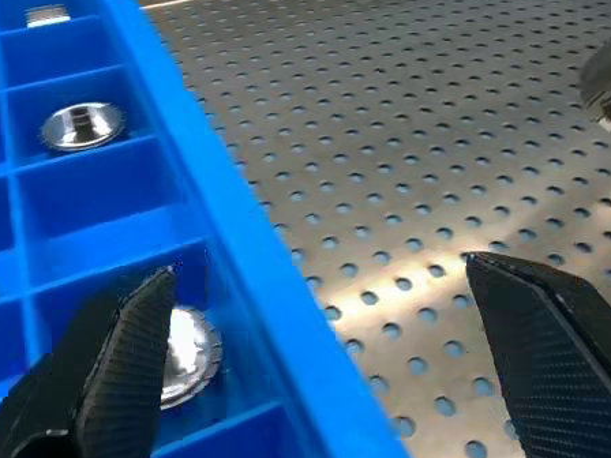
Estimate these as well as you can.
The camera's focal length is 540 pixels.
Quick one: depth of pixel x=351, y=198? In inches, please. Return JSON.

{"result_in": 10}

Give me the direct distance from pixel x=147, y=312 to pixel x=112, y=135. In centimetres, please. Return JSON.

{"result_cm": 14}

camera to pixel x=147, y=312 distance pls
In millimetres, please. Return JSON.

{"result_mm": 91}

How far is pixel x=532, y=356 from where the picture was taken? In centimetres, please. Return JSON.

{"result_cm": 9}

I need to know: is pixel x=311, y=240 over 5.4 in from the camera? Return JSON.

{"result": true}

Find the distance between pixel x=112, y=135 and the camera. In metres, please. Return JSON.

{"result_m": 0.21}

